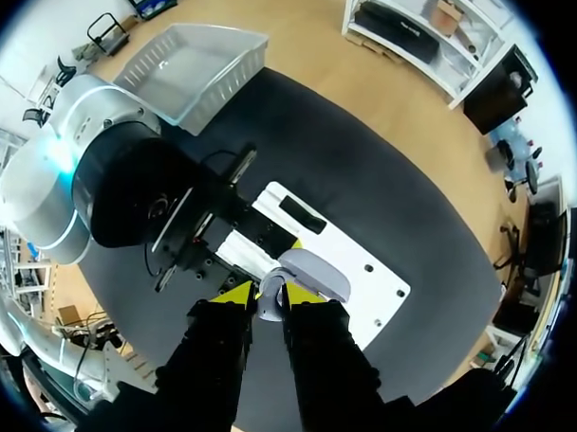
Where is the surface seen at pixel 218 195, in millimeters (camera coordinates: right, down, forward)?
(-45, -13, 125)

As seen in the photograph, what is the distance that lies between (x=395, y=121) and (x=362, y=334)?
1.310m

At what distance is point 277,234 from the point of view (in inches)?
5.20

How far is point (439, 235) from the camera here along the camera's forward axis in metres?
0.296

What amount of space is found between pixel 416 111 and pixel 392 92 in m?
0.224

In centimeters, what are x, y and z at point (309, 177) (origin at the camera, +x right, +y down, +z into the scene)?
(3.3, -6.0, 30.8)

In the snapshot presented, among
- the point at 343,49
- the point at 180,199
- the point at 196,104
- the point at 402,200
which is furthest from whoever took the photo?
the point at 343,49

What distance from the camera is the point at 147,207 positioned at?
8.9 cm

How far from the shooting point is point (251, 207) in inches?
5.26

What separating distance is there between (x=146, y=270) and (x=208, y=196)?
0.291 metres

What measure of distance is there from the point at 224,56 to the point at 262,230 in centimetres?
45.6

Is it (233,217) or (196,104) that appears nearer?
(233,217)

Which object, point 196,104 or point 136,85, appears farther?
point 136,85

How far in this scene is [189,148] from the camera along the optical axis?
31.6 centimetres

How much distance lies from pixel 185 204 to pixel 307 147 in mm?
243

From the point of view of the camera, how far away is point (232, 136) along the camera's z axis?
1.038ft

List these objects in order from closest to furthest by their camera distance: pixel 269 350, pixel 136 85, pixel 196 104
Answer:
pixel 196 104, pixel 269 350, pixel 136 85

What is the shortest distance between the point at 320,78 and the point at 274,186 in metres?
1.251

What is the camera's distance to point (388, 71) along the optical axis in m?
1.144

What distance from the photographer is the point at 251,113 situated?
0.322 metres

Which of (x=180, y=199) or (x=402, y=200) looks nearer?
(x=180, y=199)

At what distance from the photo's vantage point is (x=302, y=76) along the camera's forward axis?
113.4 centimetres

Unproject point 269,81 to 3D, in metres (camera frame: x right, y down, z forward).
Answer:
(-0.034, -0.267, 0.330)
